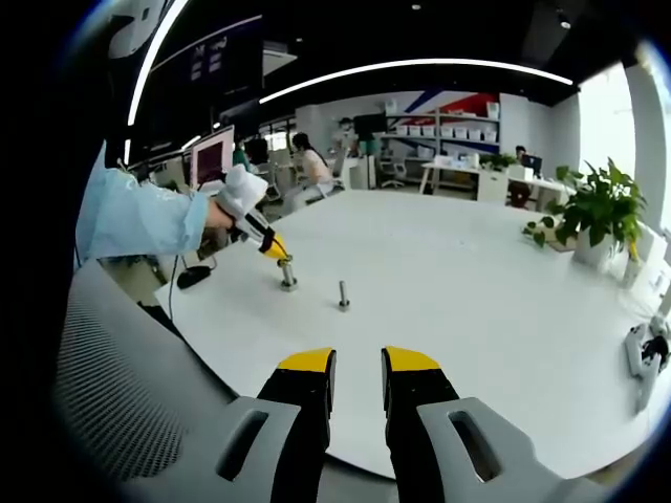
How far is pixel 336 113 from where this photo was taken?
215.23 inches

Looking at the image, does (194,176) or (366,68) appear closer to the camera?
(194,176)

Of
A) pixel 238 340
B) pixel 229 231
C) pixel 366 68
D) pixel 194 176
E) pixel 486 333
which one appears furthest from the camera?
pixel 366 68

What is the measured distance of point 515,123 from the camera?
129.44 inches

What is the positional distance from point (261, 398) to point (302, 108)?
274.60 inches

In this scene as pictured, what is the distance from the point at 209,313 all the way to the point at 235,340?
0.381 feet

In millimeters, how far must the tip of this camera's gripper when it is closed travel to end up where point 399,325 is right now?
242

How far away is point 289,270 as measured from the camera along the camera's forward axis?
446 mm

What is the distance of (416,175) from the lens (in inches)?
187.76

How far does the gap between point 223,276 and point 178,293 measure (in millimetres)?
144

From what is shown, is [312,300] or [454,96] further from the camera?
[454,96]

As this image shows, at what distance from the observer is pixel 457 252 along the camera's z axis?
554mm

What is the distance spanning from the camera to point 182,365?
0.257 metres

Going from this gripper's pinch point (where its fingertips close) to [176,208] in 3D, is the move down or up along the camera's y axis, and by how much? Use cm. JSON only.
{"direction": "up", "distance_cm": 12.3}

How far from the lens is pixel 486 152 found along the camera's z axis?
396.7cm

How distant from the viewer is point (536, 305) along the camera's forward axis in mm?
326

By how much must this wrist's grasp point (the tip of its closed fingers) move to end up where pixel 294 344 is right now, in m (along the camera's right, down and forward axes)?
(-0.101, 0.095, 0.195)

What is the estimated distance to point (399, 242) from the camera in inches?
24.67

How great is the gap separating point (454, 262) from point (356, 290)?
259 millimetres

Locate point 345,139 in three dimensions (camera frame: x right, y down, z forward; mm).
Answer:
(-111, -2554, 4688)

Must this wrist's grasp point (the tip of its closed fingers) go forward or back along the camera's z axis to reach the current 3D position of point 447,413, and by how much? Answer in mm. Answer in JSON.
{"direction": "back", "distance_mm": 77}

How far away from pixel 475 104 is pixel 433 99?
106.4 centimetres

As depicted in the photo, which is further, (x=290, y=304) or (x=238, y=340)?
(x=290, y=304)

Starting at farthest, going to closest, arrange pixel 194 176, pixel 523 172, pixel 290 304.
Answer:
pixel 523 172, pixel 194 176, pixel 290 304

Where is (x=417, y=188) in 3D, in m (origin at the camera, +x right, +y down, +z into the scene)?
(1.449, -1.329, 4.473)

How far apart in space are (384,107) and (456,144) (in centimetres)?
211.2

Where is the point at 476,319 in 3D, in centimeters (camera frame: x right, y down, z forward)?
(22.3, 12.2, 33.3)
